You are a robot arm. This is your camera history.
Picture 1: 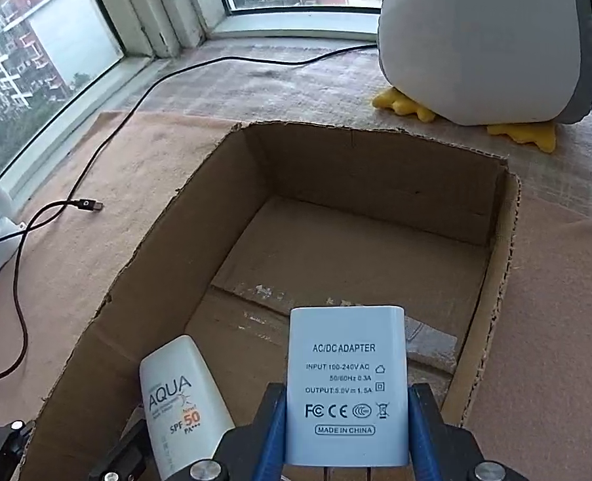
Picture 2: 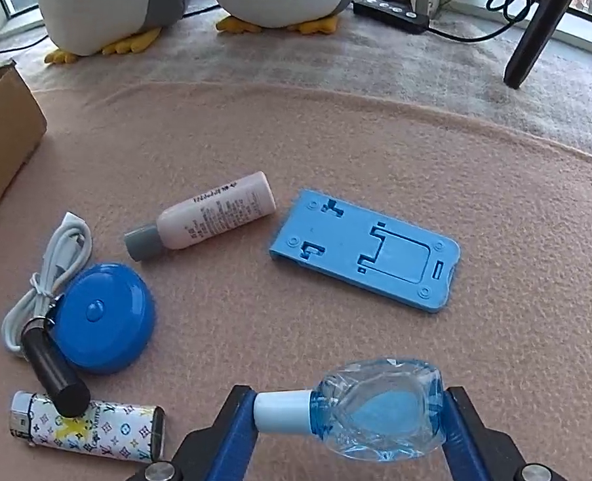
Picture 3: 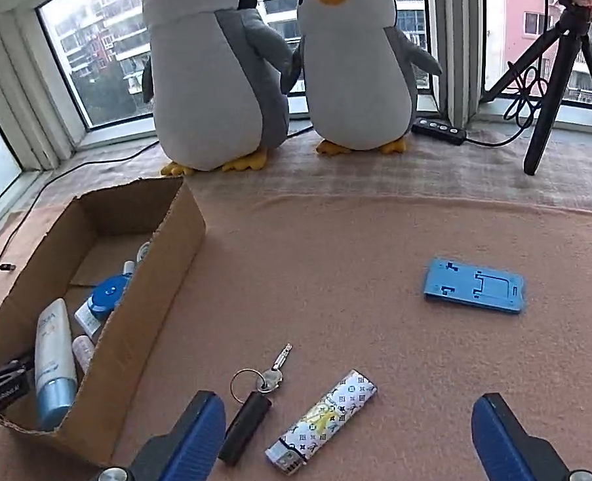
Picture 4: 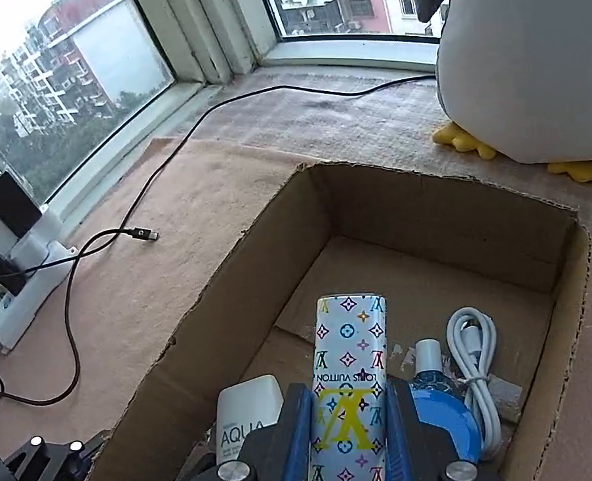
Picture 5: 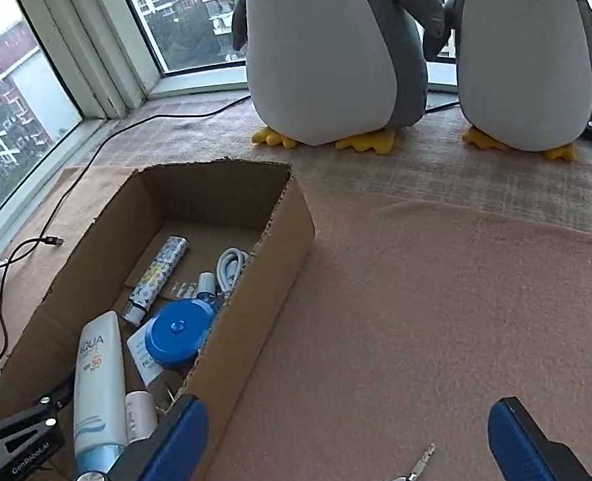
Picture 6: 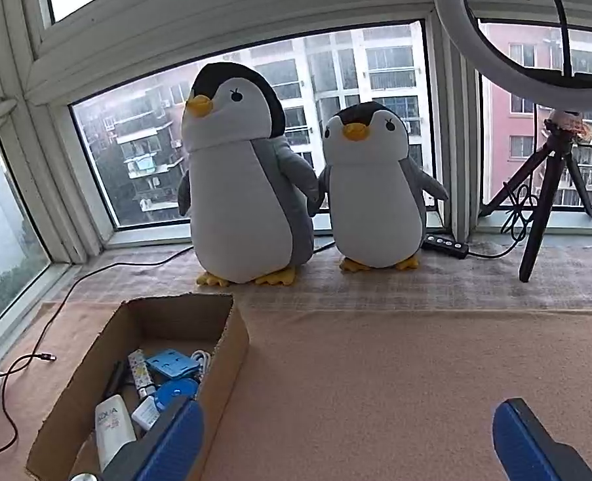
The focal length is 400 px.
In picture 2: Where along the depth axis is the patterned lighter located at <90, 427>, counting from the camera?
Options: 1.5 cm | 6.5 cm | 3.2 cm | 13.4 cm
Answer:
13.4 cm
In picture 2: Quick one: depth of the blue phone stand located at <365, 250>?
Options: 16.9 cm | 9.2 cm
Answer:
16.9 cm
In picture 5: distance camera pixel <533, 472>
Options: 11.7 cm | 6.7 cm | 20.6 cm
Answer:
6.7 cm
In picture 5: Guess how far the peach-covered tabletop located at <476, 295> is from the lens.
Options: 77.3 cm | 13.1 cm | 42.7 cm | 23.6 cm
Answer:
23.6 cm
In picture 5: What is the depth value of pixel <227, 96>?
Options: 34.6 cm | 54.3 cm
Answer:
54.3 cm
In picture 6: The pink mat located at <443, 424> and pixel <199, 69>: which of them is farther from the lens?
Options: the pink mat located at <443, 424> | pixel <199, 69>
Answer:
pixel <199, 69>
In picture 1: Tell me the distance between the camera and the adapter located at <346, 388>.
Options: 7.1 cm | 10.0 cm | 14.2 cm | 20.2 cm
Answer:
10.0 cm
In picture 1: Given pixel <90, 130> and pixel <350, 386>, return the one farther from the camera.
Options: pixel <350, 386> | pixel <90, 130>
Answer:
pixel <90, 130>
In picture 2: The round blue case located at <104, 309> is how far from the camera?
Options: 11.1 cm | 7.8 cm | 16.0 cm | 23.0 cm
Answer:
16.0 cm
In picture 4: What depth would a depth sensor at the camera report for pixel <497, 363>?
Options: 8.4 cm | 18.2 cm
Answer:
18.2 cm
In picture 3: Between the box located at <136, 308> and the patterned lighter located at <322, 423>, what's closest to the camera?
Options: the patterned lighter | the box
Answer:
the patterned lighter
